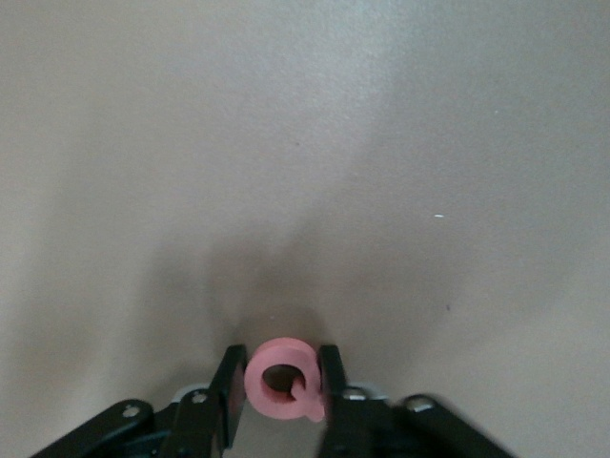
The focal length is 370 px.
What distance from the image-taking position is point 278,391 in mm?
156

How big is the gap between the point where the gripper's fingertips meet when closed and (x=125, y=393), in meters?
0.072

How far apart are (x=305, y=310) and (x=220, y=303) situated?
36 millimetres

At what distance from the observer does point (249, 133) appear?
143 millimetres

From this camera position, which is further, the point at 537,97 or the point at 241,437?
the point at 241,437

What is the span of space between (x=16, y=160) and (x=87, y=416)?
0.117 metres

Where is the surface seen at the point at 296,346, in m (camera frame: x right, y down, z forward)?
(-0.004, 0.046, 0.146)

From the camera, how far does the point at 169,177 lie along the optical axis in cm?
14.7

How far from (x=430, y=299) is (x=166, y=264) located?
4.31 inches

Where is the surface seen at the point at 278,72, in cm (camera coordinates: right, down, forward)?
(-1.1, -5.9, 13.9)

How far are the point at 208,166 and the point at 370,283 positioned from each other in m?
0.080

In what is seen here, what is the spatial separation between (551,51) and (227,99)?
120 mm

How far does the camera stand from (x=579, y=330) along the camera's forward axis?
0.149 meters

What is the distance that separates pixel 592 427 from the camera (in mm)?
156

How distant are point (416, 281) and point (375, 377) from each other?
46 millimetres

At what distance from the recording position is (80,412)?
168mm

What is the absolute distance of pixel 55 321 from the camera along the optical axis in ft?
0.526

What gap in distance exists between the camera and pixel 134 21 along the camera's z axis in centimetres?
13.9

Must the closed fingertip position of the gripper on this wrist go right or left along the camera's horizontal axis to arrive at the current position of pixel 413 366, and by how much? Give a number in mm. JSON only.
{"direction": "right", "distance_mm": 55}

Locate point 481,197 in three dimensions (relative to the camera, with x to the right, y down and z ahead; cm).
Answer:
(6.7, -1.3, 14.2)

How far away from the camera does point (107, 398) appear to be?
165mm

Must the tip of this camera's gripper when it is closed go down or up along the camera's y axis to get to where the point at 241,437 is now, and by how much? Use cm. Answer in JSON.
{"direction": "down", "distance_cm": 3.3}

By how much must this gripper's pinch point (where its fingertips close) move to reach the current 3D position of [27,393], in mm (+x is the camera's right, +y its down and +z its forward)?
(-117, 15, 4)
